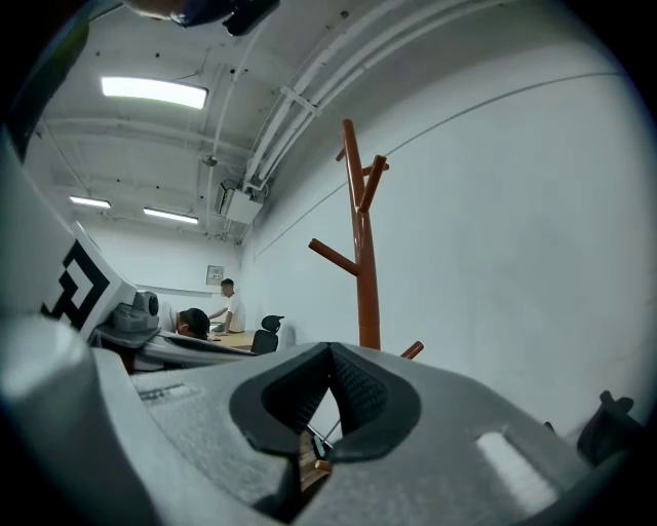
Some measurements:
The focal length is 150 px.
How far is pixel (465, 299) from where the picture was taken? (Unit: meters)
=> 0.477 m
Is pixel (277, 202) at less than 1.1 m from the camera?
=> Nope
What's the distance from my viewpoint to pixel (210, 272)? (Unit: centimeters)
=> 338.4 cm
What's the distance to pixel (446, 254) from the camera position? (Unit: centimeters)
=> 56.1 cm
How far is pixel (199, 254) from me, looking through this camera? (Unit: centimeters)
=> 326.9 cm
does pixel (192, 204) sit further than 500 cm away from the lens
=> Nope
